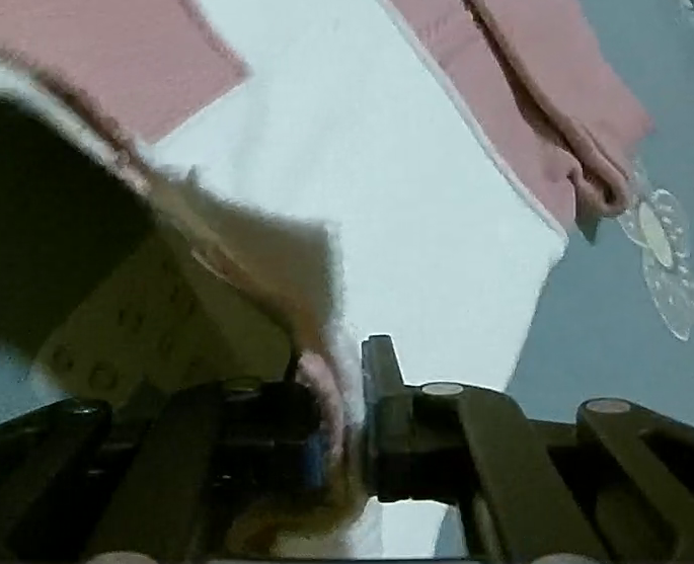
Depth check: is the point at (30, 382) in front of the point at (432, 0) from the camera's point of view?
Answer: yes
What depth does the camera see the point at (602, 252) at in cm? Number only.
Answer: 38.3
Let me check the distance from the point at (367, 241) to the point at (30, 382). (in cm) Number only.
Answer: 12.0
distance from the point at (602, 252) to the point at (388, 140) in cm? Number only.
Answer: 17.1
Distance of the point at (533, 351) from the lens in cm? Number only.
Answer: 29.8
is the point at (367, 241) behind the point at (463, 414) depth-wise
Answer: yes
